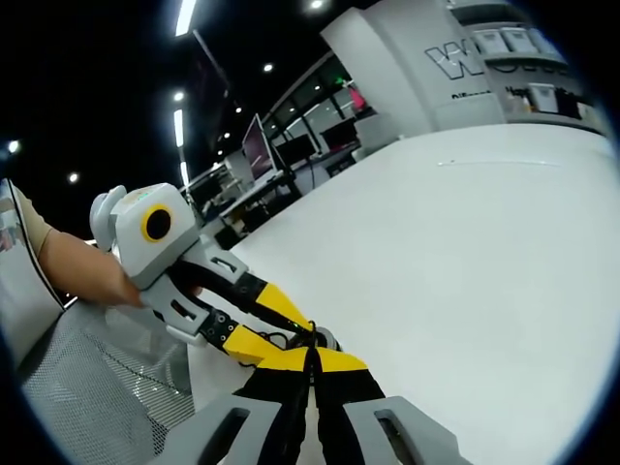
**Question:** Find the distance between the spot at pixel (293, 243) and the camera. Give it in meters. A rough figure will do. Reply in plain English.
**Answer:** The distance between the lens and the spot at pixel (293, 243) is 0.37 meters.

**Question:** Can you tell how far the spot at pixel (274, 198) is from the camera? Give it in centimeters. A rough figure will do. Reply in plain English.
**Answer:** From the viewpoint of this photo, the spot at pixel (274, 198) is 270 centimeters away.

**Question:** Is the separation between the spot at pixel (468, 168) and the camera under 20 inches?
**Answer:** Yes.

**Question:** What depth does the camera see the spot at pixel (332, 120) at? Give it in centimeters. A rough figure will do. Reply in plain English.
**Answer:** The spot at pixel (332, 120) has a depth from the camera of 295 centimeters.

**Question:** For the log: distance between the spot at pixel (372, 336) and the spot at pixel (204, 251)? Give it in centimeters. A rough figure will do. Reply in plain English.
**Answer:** Going straight from the spot at pixel (372, 336) to the spot at pixel (204, 251) covers 16 centimeters.

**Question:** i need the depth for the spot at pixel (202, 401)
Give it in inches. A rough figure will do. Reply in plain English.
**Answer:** In this image, the depth of the spot at pixel (202, 401) is roughly 5 inches.

